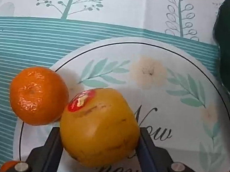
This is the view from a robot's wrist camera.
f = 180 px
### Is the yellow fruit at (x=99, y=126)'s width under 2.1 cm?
No

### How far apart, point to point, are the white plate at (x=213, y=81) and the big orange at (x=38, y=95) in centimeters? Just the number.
15.4

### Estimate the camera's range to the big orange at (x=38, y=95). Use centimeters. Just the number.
12.1

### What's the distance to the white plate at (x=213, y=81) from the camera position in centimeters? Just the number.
15.2

